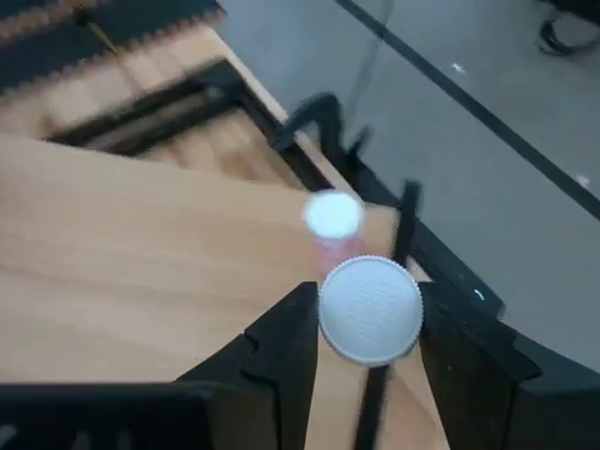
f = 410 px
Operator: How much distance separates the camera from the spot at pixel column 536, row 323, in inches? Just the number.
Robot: 45.0
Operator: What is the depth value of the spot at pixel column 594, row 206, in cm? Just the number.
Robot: 131.1
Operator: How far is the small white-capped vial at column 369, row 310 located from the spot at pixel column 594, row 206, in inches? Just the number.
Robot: 61.9
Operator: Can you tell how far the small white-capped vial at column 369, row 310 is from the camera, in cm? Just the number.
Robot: 9.6
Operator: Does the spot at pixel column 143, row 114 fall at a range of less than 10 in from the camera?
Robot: No
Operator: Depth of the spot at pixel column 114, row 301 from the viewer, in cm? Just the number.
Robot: 25.0
